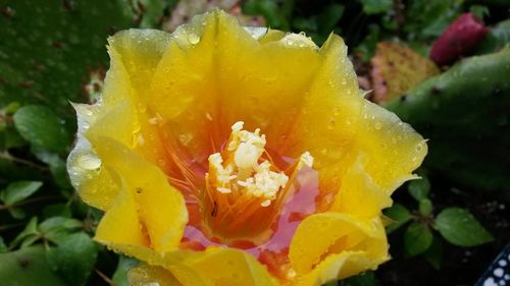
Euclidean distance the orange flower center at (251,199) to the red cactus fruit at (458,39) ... 5.9 in
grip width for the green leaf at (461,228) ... 0.4 in
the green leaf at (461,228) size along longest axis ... 0.7 in
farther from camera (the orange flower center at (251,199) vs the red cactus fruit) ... the red cactus fruit
